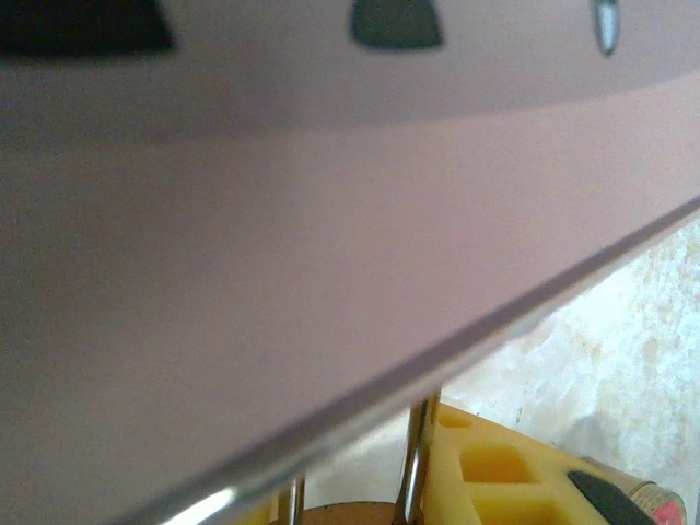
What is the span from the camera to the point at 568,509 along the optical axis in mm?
55

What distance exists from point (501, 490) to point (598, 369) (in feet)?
0.710

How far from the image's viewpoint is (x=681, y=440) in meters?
0.343

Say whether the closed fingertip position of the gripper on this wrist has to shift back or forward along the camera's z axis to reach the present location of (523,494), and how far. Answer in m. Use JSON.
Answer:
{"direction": "back", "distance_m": 0.035}

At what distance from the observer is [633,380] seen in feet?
0.886

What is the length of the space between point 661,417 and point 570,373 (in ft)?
0.509

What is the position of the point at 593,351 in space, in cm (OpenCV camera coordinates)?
(13.6, 4.6, 23.1)

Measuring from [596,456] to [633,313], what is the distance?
0.088m

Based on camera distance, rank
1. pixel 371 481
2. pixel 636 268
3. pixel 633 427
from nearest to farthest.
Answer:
pixel 371 481, pixel 636 268, pixel 633 427

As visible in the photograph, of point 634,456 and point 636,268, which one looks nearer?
point 636,268

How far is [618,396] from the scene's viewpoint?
25.8 cm

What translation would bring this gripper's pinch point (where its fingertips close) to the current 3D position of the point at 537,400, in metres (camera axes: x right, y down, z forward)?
(0.090, 0.029, 0.107)

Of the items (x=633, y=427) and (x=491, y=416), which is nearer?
(x=491, y=416)

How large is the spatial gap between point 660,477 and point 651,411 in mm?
65

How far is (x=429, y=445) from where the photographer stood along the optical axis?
0.233 ft

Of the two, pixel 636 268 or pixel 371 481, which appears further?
pixel 636 268

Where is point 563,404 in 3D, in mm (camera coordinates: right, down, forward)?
(112, 70, 216)

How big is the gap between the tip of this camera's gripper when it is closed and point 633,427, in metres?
0.273

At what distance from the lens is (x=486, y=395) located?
0.175 meters

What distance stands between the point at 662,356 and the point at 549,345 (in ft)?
0.523

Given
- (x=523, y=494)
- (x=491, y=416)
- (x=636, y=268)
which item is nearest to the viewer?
(x=523, y=494)

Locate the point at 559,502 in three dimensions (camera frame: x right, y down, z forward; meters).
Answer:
(0.029, 0.031, 0.057)

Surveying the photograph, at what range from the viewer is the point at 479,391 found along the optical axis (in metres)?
0.172

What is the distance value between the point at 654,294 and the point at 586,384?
9.8 cm

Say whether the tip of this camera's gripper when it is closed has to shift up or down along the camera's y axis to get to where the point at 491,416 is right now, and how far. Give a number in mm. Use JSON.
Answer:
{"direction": "down", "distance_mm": 28}

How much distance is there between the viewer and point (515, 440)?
7.3cm

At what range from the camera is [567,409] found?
0.219m
